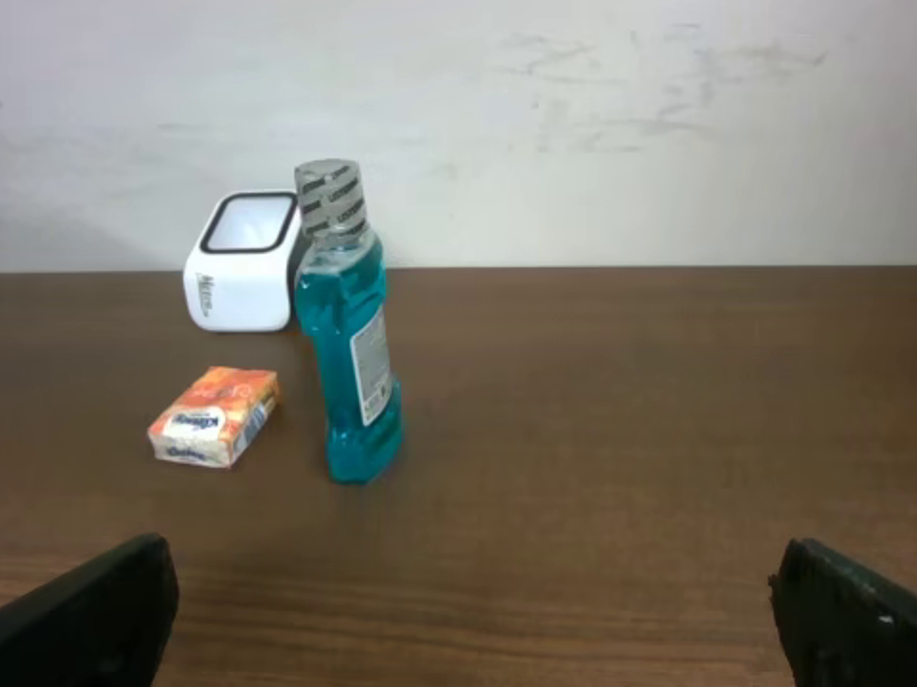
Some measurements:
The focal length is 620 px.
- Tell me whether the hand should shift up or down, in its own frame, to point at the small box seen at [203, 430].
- down
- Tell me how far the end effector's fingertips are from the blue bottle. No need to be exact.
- 9 in
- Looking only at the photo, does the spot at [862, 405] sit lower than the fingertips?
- no
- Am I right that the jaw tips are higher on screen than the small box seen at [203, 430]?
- no
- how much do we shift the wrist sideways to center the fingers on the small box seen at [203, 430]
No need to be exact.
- left: 6 in
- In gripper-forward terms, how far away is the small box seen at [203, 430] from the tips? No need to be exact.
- 10 in
